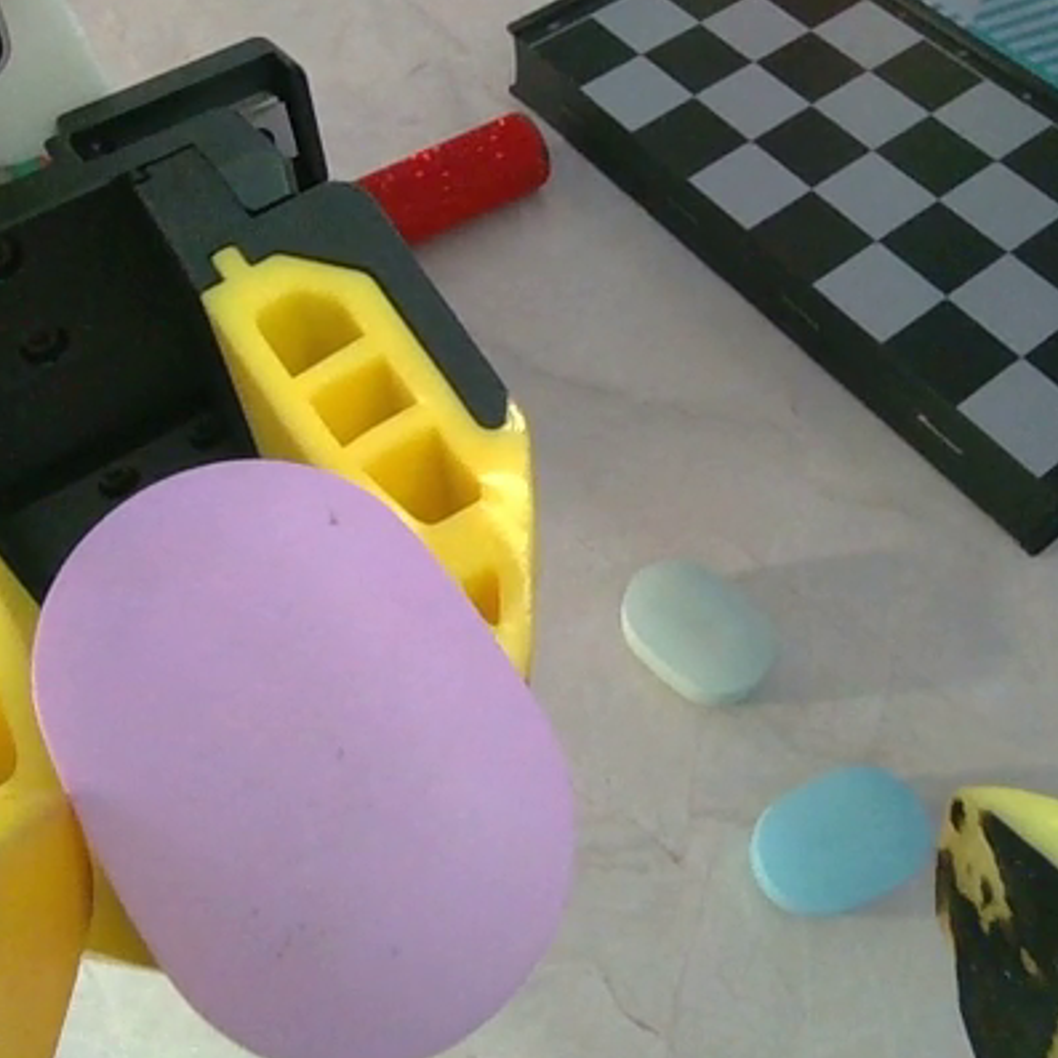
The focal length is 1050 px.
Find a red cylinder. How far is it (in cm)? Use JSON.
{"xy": [494, 166], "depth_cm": 50.5}
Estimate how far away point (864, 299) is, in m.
0.44
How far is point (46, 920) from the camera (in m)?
0.09
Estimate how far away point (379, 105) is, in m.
0.58
